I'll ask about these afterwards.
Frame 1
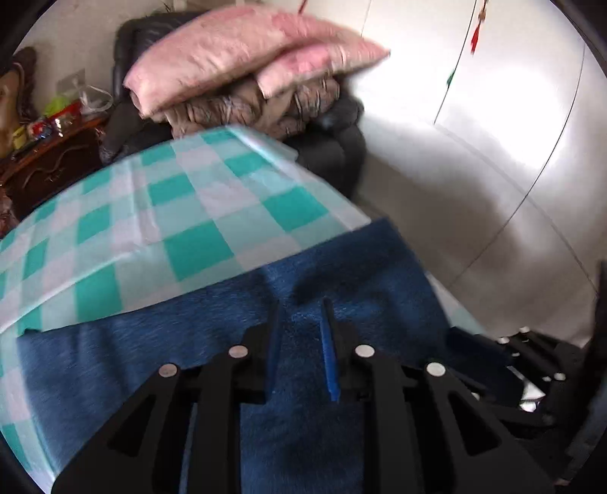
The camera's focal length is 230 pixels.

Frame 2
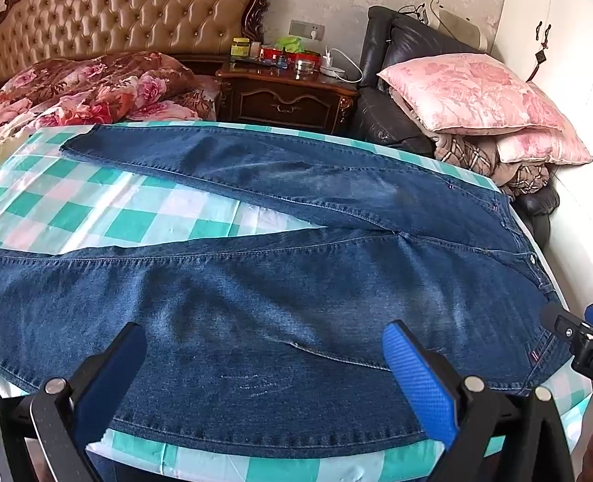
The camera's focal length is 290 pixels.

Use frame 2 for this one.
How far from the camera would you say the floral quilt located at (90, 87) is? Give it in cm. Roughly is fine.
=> 79
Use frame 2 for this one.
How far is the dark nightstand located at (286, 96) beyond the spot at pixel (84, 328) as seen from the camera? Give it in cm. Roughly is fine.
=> 85
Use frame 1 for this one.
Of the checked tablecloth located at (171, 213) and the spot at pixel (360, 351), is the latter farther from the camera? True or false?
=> False.
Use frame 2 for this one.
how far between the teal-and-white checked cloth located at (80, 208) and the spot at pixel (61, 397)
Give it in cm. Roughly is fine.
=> 39
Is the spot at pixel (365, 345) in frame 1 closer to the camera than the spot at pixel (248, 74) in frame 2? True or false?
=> True.
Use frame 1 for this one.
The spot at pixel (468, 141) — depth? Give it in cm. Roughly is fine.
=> 57
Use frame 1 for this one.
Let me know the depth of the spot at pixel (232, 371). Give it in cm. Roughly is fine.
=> 7
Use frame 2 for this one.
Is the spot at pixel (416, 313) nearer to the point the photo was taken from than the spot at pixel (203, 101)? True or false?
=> True.
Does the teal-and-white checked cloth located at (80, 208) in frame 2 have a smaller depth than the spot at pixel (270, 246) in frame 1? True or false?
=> False.
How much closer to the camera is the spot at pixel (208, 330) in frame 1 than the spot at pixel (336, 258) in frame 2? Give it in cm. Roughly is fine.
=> 21
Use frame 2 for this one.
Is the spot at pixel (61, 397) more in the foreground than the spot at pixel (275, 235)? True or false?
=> True.
